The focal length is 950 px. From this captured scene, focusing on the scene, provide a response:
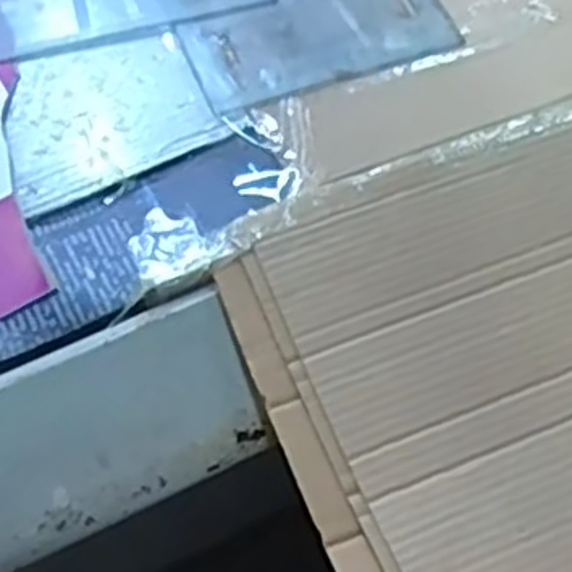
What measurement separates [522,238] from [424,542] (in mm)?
202

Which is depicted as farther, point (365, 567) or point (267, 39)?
point (267, 39)

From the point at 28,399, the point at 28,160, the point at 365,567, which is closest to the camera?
the point at 365,567

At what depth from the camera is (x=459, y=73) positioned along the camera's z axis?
0.691 metres

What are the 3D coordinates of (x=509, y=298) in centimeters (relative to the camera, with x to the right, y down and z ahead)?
(13.6, 0.7, 58.4)

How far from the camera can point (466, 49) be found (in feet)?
2.307

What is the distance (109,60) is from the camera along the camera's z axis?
27.72 inches

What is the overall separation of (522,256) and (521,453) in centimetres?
12.7

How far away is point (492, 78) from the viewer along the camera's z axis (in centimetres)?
69.2

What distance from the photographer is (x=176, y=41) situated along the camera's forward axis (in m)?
0.710

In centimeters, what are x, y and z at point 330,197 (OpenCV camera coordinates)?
(2.8, -5.5, 59.9)

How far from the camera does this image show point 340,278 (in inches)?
22.78

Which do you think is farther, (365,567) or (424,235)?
(424,235)

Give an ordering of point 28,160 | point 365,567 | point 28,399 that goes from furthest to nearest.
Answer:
1. point 28,160
2. point 28,399
3. point 365,567

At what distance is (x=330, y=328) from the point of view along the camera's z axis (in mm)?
569

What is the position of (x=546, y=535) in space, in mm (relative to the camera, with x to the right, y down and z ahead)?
(138, 132, 509)

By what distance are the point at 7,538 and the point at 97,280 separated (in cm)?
16.8

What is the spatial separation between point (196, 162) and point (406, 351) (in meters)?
0.205

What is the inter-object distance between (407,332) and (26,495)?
0.796 feet

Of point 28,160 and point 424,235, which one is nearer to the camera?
point 424,235

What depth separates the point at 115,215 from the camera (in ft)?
2.089

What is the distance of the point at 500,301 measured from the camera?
1.913 ft

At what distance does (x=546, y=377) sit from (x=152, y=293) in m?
0.241
